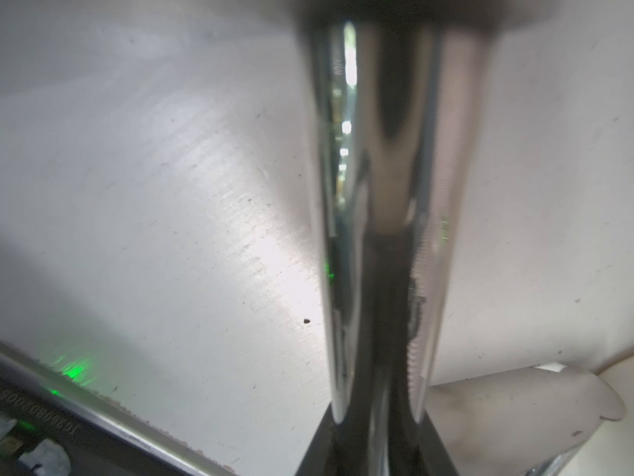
Find which of the spot at pixel [620, 236] and the spot at pixel [526, 394] lies farther from the camera. Reply in plain English.
The spot at pixel [526, 394] lies farther out.
Find which of the spot at pixel [427, 461] and the spot at pixel [275, 242] lies farther from the camera. Reply in plain English.
The spot at pixel [275, 242] lies farther out.
Let me check the distance from the spot at pixel [486, 283] to the spot at pixel [427, 461]. Roughly is fine. Reply in plain English.
Around 99mm, point to point.
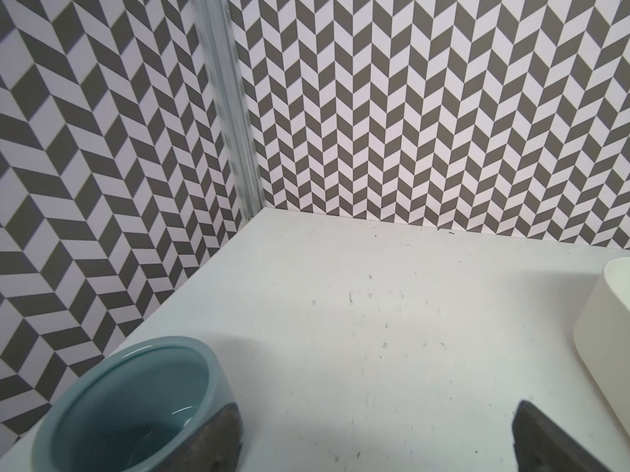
Find which of the spot at pixel [551, 339] and the spot at pixel [117, 167] lies farther from the camera. Reply in plain English.
The spot at pixel [117, 167] lies farther out.
Find which of the spot at pixel [276, 284] and the spot at pixel [388, 434] lies farther from the camera. Reply in plain English.
The spot at pixel [276, 284] lies farther out.
Let me check the distance from the spot at pixel [117, 167] to the spot at pixel [381, 335]. Roughly is fine. Reply in plain English.
Around 327mm, point to point.
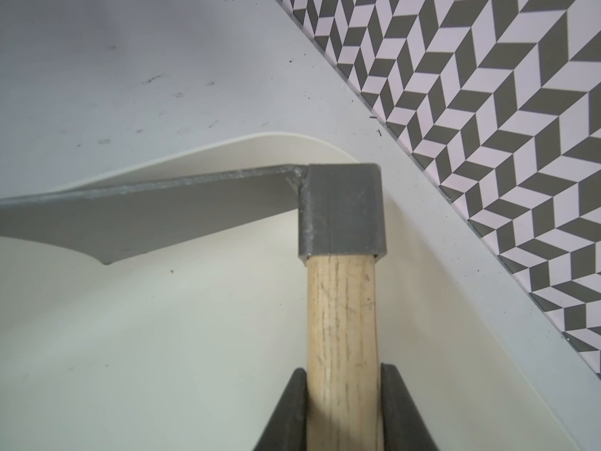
Find which of the spot at pixel [37, 82] and the spot at pixel [522, 347] lies farther from the camera. Reply in plain English.
The spot at pixel [522, 347] lies farther out.
Find which of the spot at pixel [36, 226] and the spot at pixel [483, 287] lies farther from the camera. Reply in plain English.
The spot at pixel [483, 287] lies farther out.
Let me check the distance from the spot at pixel [36, 226] to the spot at pixel [281, 104]. Roughly is fine. Reply in plain English.
Around 244mm, point to point.
